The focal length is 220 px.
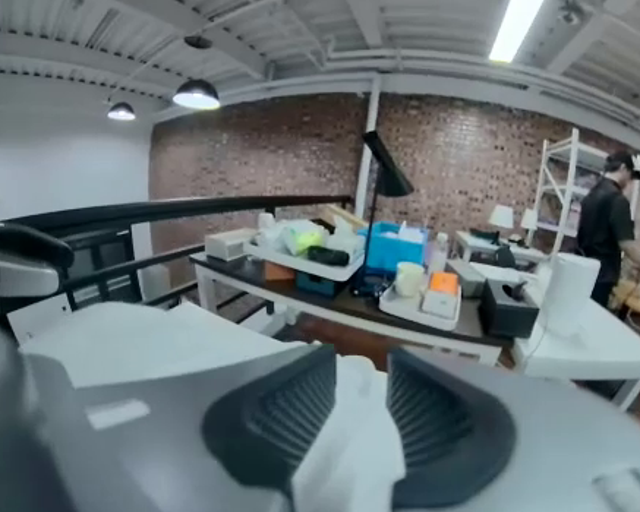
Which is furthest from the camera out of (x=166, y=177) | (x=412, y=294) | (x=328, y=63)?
(x=166, y=177)

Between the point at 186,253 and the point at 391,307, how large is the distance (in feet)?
2.970

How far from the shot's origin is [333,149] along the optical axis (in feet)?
8.958

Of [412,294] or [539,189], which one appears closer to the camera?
[412,294]

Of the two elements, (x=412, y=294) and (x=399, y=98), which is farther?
(x=399, y=98)

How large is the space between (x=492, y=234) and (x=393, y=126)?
5.619ft

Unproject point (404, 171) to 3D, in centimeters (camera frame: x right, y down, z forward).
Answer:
(99.2, -100.8, 237.5)

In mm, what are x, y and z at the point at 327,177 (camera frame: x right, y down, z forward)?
(80, -1051, 2859)

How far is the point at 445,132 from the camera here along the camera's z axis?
204.5 centimetres

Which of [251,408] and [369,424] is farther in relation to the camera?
[369,424]

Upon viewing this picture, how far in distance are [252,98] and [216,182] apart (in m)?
1.585

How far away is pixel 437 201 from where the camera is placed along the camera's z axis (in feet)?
7.474

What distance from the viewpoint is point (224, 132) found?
3.499 meters

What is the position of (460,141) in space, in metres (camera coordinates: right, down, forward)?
(1.570, -1.320, 1.993)

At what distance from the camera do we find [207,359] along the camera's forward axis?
1.273 ft

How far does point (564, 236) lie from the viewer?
1.509 metres

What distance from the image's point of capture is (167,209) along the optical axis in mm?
828

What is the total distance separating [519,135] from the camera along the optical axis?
1.650m

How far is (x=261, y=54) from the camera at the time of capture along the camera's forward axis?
2.538m

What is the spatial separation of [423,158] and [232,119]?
10.575 ft

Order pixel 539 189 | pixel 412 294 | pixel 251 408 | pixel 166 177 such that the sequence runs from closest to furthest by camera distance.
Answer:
pixel 251 408 → pixel 412 294 → pixel 539 189 → pixel 166 177

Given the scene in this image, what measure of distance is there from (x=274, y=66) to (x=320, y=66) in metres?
1.197

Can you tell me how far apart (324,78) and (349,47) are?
1.721 ft
